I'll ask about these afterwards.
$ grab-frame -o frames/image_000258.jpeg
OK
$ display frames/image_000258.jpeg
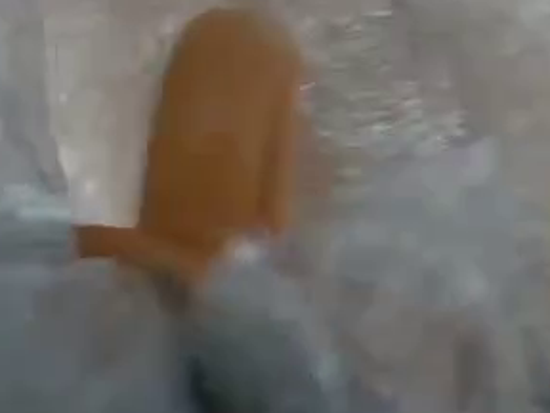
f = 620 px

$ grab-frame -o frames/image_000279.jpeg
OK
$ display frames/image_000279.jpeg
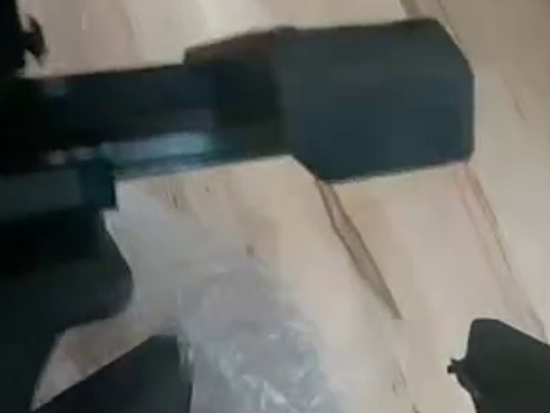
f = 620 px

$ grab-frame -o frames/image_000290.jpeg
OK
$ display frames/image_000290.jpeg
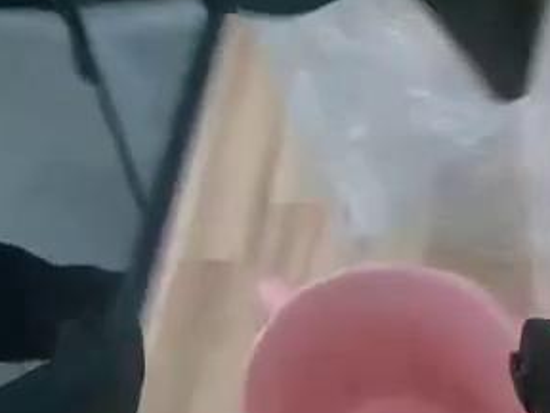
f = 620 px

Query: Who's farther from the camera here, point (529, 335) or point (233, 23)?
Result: point (233, 23)
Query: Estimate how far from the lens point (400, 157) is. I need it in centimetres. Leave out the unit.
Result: 33.8
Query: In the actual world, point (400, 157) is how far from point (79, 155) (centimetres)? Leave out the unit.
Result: 121.8
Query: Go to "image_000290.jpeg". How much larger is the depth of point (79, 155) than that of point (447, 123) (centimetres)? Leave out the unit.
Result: 109.1
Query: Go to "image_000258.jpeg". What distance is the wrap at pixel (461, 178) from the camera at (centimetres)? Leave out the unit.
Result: 15.0
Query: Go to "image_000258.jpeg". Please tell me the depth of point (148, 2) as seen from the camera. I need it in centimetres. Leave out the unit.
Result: 16.5
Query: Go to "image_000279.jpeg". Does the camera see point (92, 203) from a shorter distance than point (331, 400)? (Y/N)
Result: Y
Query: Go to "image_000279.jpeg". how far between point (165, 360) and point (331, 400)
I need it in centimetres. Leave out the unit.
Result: 15.8
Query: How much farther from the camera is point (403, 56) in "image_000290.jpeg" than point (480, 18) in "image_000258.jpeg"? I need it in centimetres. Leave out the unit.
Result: 22.9
